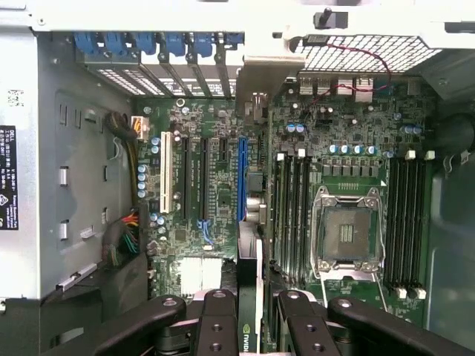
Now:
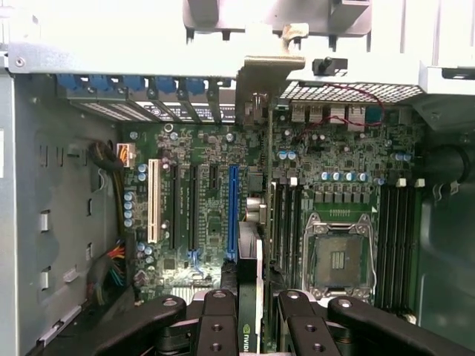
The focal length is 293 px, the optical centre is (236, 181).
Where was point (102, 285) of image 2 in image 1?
[117, 246]
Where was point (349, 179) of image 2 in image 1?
[357, 152]
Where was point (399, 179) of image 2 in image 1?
[408, 152]
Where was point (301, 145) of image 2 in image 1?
[309, 119]
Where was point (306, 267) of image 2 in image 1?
[314, 239]
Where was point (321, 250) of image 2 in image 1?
[329, 223]
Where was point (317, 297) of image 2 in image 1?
[325, 271]
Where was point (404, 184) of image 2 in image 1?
[413, 156]
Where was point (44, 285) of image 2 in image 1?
[62, 235]
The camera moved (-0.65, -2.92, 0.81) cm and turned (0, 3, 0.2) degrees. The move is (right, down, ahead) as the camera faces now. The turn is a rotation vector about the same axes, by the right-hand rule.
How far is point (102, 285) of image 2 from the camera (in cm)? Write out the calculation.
Same point in image 1: (117, 246)
Lens distortion: small
Without the rotation = (117, 246) rotated by (0, -3, -0.2) degrees = (99, 248)
Parallax in y = 248 − 285 = -37 px
Pixels from centre = 248 − 181 = 67 px
Depth = (focal length × move down − pixels from centre × move ahead) / parallax = (293 × (-2.92) − 67 × 0.81) / (-37) = (-855.56 − 54.27) / (-37) = -909.83 / (-37) = 24.6 cm
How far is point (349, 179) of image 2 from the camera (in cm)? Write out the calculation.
Same point in image 1: (357, 152)
Lens distortion: small
Without the rotation = (357, 152) rotated by (0, -3, -0.2) degrees = (339, 152)
Parallax in y = 152 − 179 = -27 px
Pixels from centre = 152 − 181 = -29 px
Depth = (focal length × move down − pixels from centre × move ahead) / parallax = (293 × (-2.92) − (-29) × 0.81) / (-27) = (-855.56 − (-23.49)) / (-27) = -832.07 / (-27) = 30.8 cm
